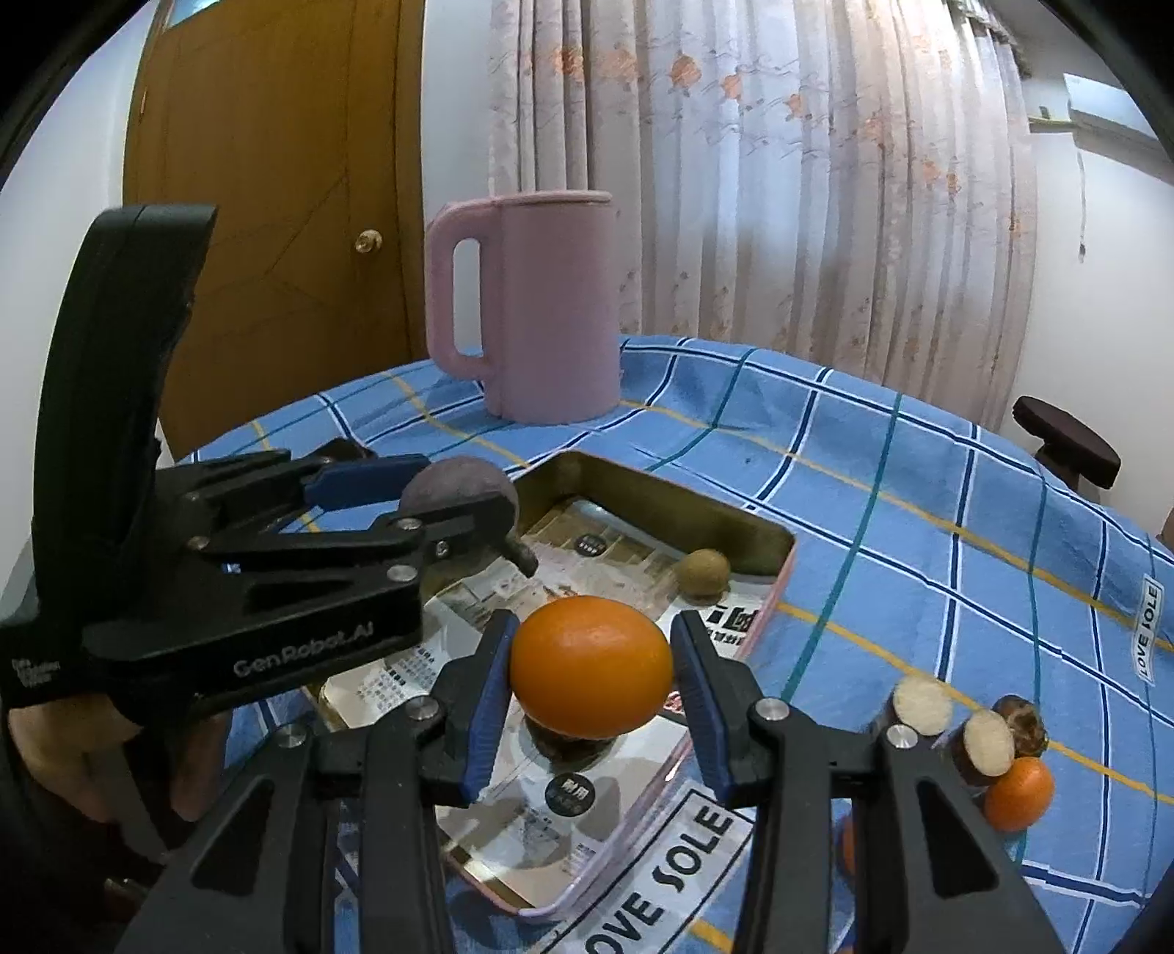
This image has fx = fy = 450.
For a 1 cm opening, is the small brown fruit narrow enough?
(A) Yes
(B) No
Answer: B
What distance is the tray from the camera at?
(A) 31.0 cm
(B) 21.6 cm
Answer: B
camera to the small brown fruit distance pls
(A) 14.3 cm
(B) 21.8 cm
(C) 33.2 cm
Answer: B
